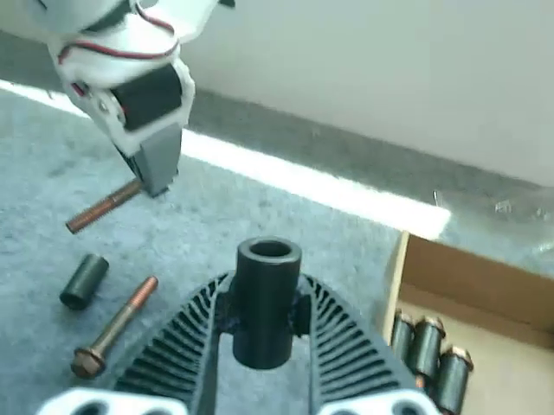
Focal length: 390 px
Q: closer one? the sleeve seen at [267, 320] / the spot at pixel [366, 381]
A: The spot at pixel [366, 381]
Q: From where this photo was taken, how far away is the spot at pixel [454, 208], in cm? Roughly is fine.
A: 39 centimetres
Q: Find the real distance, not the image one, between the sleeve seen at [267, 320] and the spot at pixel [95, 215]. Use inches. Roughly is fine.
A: 6 inches
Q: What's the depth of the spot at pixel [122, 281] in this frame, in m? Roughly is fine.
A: 0.28 metres
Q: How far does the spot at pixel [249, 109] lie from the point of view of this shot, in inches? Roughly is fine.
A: 19 inches
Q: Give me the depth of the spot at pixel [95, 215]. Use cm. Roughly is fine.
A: 21 centimetres
